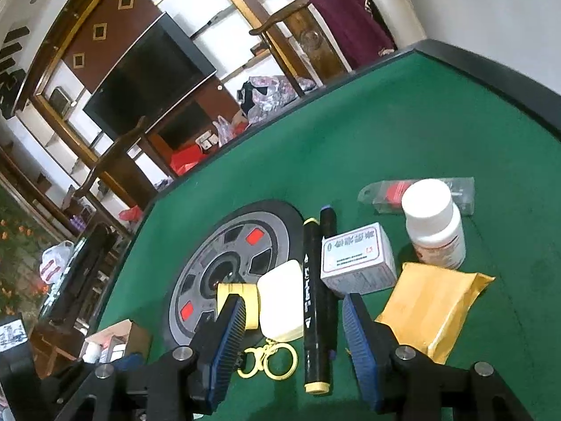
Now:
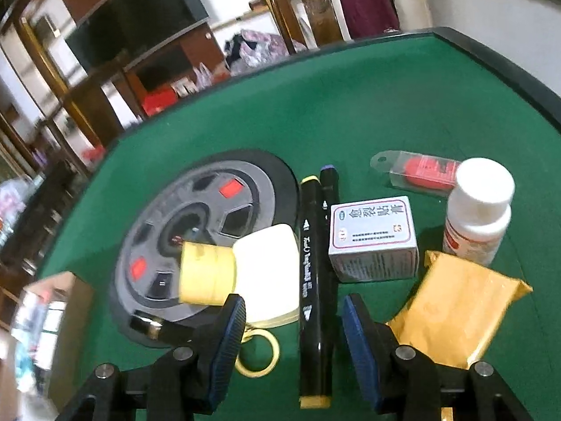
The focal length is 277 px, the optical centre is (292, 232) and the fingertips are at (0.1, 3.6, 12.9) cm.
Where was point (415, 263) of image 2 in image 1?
[392, 274]
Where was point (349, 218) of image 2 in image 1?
[334, 248]
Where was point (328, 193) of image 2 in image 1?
[326, 229]
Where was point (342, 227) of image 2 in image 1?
[329, 256]
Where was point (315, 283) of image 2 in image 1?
[313, 300]
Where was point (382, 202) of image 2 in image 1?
[359, 231]
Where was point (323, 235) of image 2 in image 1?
[319, 264]
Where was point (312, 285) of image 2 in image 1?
[310, 302]
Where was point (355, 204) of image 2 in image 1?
[340, 236]
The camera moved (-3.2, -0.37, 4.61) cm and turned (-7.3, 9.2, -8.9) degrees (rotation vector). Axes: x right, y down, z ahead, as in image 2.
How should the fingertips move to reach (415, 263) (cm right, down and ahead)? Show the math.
Same point in image 1: (392, 274)
Lens distortion: small
With the camera's turn undone = (392, 274) rotated by (7.3, -9.2, 8.9) degrees = (339, 248)
Shift in x = 339 - 415 = -76 px
Pixels from centre = 339 - 292 = 47 px
Depth = (focal length × move right - pixels from centre × move ahead) / shift = (277 × (-3.2) - 47 × 4.61) / (-76) = (-886.4 - 216.67) / (-76) = -1103.07 / (-76) = 14.5 cm
Right of the camera ≈ 7.0 cm
Down from the camera ≈ 1.8 cm
Offset = (right, down, depth) - fingertips = (7.0, 1.8, 14.5) - (0.1, 3.6, 12.9) = (6.9, -1.8, 1.6) cm
Between the fingers? no
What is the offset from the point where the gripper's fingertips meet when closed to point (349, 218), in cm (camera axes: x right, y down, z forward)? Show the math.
Same point in image 1: (334, 248)
Lens distortion: small
With the camera's turn undone = (334, 248) rotated by (7.3, -9.2, 8.9) degrees = (289, 216)
Shift in x = 289 - 349 = -60 px
Pixels from centre = 289 - 292 = -3 px
Depth = (focal length × move right - pixels from centre × move ahead) / shift = (277 × (-3.2) - (-3) × 4.61) / (-60) = (-886.4 - (-13.83)) / (-60) = -872.57 / (-60) = 14.5 cm
Right of the camera = (x - centre x) × depth / focal length = (349 - 292) × 14.5 / 277 = 3.0 cm
Down from the camera = (y - centre y) × depth / focal length = (218 - 232) × 14.5 / 277 = -0.7 cm
Offset = (right, down, depth) - fingertips = (3.0, -0.7, 14.5) - (0.1, 3.6, 12.9) = (2.9, -4.3, 1.6) cm
Between the fingers? no
